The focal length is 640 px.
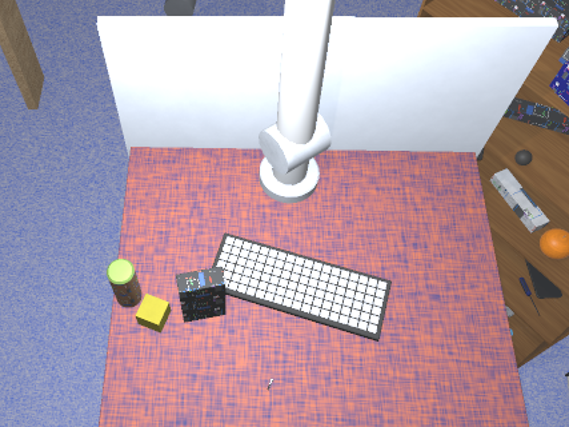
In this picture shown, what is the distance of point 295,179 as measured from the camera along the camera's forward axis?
4.556 feet

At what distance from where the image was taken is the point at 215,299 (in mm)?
1202

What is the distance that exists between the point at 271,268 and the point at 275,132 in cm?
28.0

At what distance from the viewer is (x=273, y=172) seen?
1406 mm

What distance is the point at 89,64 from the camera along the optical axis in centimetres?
274.3

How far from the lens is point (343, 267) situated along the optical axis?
1348 millimetres

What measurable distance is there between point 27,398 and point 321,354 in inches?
49.54

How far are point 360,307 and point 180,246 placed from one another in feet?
1.285

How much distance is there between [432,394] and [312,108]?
0.581 m

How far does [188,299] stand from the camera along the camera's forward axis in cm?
117.0

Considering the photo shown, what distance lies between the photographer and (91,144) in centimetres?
254.4

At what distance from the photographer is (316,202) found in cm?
143.3

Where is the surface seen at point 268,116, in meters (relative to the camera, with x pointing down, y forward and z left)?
(-0.208, 1.383, 0.035)

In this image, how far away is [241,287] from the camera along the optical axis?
1.304 meters

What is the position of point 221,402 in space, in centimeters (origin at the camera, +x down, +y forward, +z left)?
(35.7, 120.8, 11.9)

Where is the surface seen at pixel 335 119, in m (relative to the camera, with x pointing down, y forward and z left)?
(-0.202, 1.400, -0.107)
